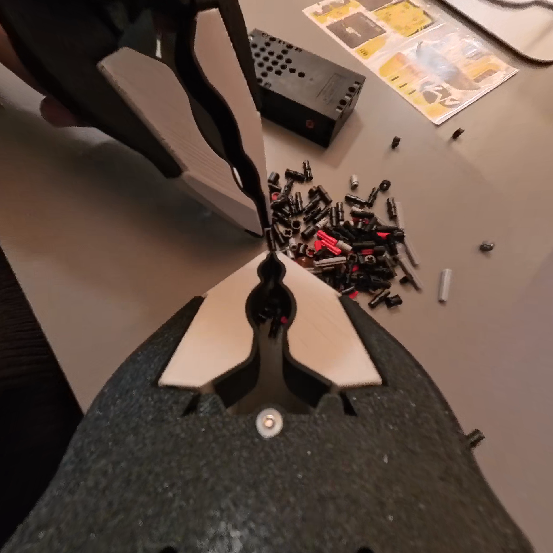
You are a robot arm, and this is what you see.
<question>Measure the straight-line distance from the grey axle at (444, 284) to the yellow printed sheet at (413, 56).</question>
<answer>about 24.0cm</answer>
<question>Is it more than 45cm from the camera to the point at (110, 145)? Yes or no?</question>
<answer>no</answer>
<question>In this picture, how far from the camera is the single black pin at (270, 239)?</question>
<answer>about 16.2cm</answer>
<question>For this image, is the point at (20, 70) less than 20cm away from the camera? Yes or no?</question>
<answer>yes</answer>
